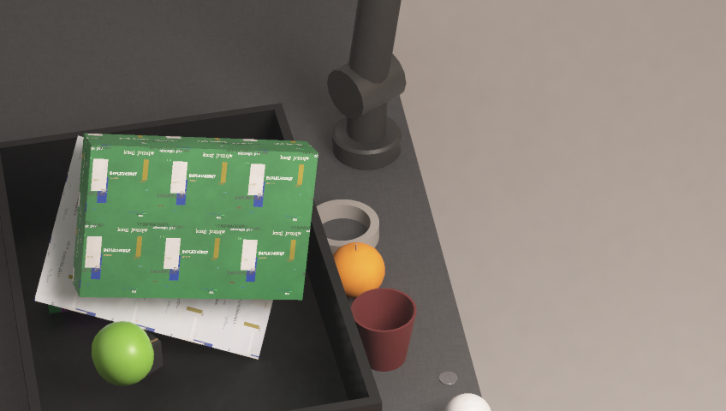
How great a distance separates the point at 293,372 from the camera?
2.677 meters

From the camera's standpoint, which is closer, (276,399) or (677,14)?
(276,399)

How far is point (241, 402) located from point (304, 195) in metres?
0.270

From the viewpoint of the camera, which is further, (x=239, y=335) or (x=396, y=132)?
(x=396, y=132)

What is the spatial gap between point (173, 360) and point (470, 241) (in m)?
1.337

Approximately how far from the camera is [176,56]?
3215mm

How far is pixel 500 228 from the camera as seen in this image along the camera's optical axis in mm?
3983

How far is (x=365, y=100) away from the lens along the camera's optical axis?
9.569 ft

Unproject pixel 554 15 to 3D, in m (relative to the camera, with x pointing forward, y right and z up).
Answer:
(4.527, 0.407, 0.404)

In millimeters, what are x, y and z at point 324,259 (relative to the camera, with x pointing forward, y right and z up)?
(2667, -48, -68)

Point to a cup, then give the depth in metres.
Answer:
(384, 326), 2.712 metres

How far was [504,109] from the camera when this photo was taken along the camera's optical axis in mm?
4271

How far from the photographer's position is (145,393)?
2650 mm

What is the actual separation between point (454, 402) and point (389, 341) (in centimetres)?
12.6

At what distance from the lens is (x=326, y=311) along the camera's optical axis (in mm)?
2709

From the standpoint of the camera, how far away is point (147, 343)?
2.589 metres

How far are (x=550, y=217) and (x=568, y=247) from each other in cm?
9.1
